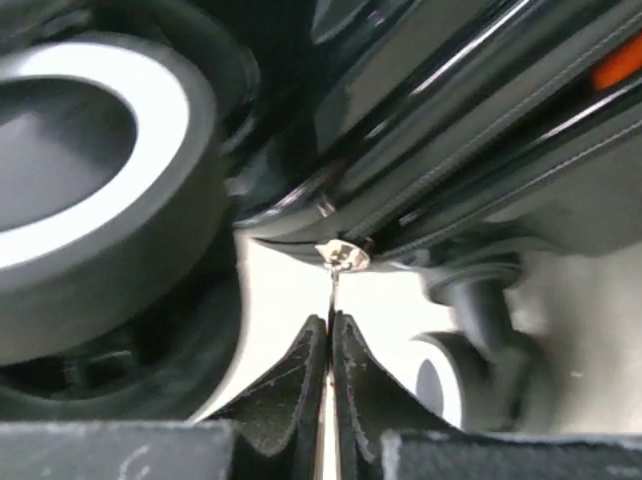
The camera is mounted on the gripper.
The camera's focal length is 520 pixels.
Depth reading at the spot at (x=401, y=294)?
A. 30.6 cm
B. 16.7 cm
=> A. 30.6 cm
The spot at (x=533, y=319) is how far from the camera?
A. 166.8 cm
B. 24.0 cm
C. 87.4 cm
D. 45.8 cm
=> B. 24.0 cm
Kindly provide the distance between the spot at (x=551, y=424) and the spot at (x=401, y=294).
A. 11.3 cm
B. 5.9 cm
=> A. 11.3 cm
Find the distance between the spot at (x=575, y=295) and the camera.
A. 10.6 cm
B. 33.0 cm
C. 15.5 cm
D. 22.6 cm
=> D. 22.6 cm
